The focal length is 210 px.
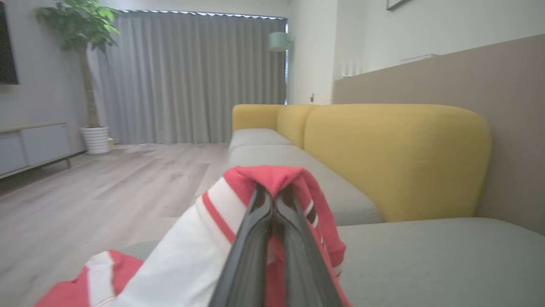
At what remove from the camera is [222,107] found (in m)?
3.73

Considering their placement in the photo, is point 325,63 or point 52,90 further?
point 52,90

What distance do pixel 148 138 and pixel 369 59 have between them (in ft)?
11.82

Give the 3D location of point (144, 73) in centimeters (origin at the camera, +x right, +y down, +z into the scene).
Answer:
(-214.3, -149.4, 341.5)

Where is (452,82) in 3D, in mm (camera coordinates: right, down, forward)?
(732, -328, 814)

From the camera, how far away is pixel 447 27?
1.08 meters

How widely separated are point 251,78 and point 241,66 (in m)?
0.25

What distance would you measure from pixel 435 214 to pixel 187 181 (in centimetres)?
180.9

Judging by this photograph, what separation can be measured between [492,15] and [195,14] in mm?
3781

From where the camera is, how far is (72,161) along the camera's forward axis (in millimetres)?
2468

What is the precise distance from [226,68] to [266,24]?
1.01m

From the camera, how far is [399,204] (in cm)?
70.6

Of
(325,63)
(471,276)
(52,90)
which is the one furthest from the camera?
(52,90)

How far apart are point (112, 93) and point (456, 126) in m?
4.41

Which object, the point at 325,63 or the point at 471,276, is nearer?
the point at 471,276

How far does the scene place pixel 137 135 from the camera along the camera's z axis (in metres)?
3.62

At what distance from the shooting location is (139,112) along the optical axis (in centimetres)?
354.0

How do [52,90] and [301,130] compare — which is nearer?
[301,130]

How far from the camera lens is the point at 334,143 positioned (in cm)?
118.2

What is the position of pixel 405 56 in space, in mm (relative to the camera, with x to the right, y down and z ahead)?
(916, -732, 1391)

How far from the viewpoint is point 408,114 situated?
0.71 m

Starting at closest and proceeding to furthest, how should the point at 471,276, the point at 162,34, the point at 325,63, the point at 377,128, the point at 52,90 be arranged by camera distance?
the point at 471,276
the point at 377,128
the point at 325,63
the point at 52,90
the point at 162,34

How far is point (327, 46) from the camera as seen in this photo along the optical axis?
199.6 centimetres
